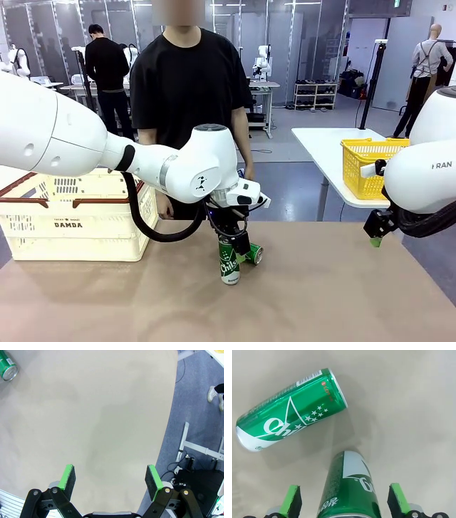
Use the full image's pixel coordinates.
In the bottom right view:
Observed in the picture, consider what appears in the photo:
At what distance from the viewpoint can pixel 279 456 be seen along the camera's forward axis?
221 millimetres

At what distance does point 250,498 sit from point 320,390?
21.5 cm

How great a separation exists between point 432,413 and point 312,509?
22.7cm

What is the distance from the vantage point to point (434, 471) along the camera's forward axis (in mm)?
225

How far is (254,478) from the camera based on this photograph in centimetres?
22.8

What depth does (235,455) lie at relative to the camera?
0.726 ft

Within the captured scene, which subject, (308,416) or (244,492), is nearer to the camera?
(308,416)

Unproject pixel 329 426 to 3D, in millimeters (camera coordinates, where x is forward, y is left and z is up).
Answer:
(213, 18, 9)

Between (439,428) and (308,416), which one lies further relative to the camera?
(439,428)

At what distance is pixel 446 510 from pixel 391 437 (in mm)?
185

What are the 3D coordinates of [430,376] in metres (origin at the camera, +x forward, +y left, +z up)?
(0.200, -0.120, 0.081)

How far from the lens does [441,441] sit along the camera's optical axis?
21.7 centimetres

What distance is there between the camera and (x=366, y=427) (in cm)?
21.3

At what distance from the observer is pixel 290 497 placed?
112 mm

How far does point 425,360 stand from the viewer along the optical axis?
196 millimetres

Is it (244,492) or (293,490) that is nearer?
(293,490)

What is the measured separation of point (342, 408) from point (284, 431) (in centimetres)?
6.8
